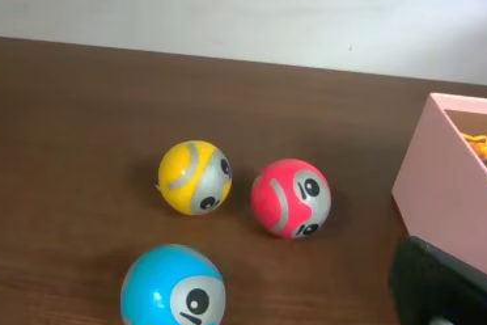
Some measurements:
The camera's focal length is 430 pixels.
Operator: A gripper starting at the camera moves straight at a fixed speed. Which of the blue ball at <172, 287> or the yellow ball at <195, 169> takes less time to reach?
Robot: The blue ball.
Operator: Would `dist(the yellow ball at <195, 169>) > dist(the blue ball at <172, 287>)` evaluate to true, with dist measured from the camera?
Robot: Yes.
